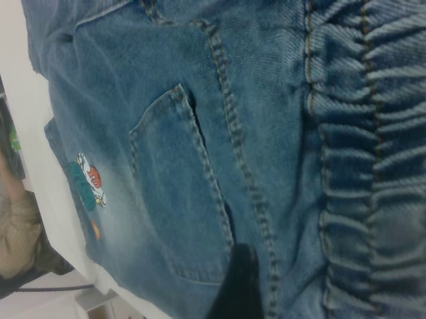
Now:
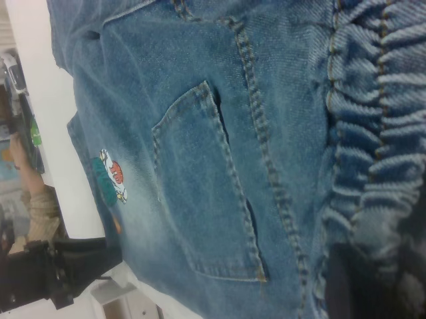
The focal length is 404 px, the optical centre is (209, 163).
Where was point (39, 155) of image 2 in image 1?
[19, 160]
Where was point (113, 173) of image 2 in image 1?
[91, 177]
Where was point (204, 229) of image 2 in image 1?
[183, 234]
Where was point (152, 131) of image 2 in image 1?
[129, 134]
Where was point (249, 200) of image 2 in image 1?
[229, 203]
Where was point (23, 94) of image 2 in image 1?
[2, 99]
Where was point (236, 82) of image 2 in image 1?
[210, 85]
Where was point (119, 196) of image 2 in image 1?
[98, 200]
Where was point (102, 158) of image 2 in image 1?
[80, 162]
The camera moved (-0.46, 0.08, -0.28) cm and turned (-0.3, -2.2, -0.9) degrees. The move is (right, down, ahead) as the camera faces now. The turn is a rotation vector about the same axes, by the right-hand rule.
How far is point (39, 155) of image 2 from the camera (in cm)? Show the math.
In image 1: (19, 160)
Lens distortion: small
Without the rotation = (19, 160) rotated by (0.3, 2.2, 0.9) degrees = (38, 155)
Disparity in x = 38 - 39 = -1 px, too small to triangulate
Estimated depth ≈ 185.5 cm
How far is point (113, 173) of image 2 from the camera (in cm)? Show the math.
In image 1: (91, 177)
Lens distortion: small
Without the rotation = (91, 177) rotated by (0.3, 2.2, 0.9) degrees = (107, 173)
Disparity in x = 107 - 113 = -6 px, too small to triangulate
Estimated depth ≈ 41.7 cm
